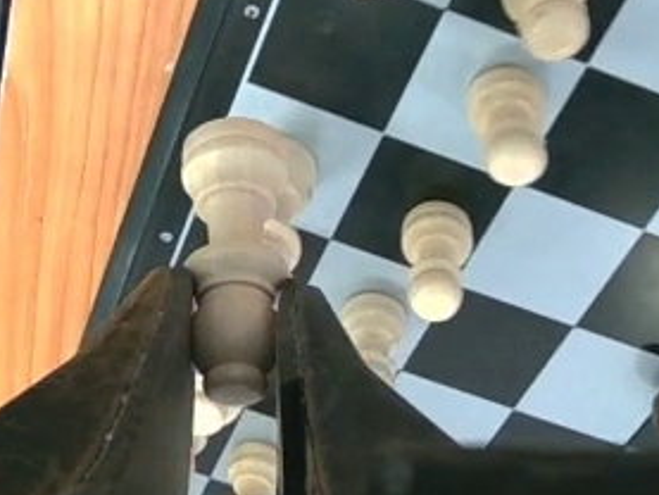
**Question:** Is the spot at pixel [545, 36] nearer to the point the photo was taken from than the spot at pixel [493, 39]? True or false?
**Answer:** true

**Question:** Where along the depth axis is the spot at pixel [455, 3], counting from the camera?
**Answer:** around 20.3 centimeters

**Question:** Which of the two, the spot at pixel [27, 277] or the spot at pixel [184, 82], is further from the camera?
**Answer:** the spot at pixel [27, 277]

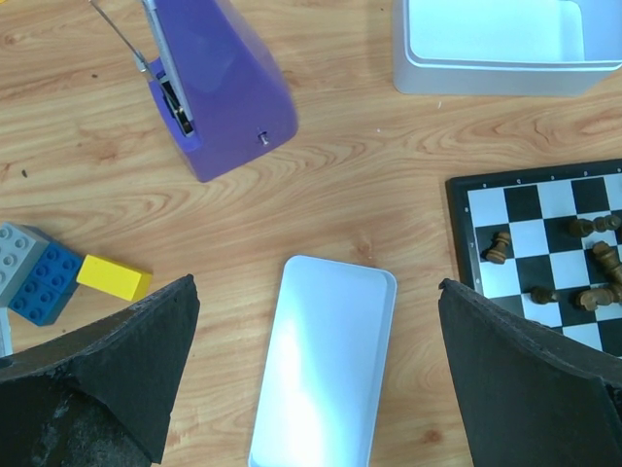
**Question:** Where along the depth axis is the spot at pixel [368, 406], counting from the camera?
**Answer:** around 36.1 centimeters

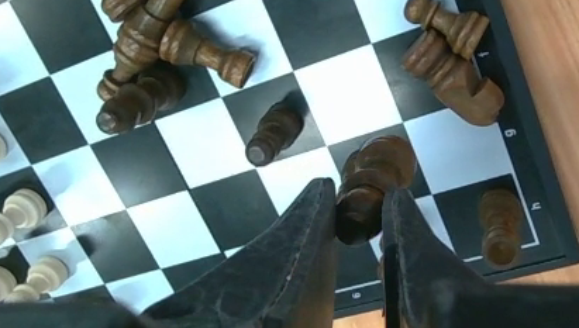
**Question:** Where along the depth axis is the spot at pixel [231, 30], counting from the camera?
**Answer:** around 22.6 centimeters

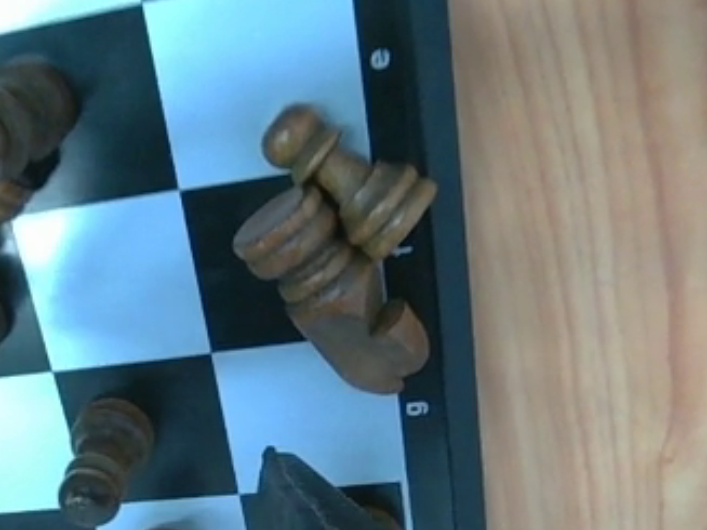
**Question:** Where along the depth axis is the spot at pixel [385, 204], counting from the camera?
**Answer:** around 14.9 centimeters

